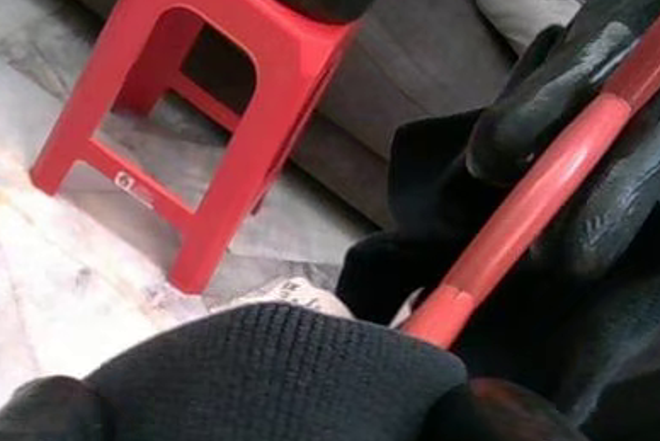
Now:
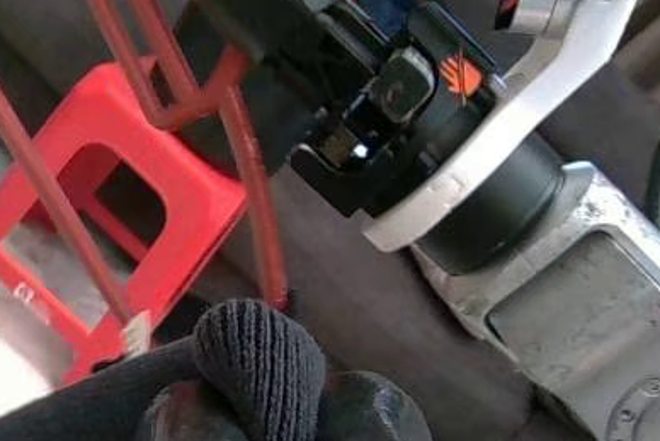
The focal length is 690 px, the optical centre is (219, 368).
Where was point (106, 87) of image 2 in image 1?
out of view
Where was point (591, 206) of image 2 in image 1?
out of view
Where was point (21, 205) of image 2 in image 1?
[109, 92]
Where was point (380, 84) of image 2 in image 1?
out of view
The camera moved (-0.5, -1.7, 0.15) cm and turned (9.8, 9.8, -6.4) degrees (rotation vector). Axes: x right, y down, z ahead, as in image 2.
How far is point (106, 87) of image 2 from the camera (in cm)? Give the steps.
Same point in image 1: out of view, so can't triangulate
Depth by eye ≈ 95.4 cm
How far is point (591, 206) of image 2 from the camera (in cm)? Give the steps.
Same point in image 1: out of view, so can't triangulate
Depth by eye ≈ 19.9 cm
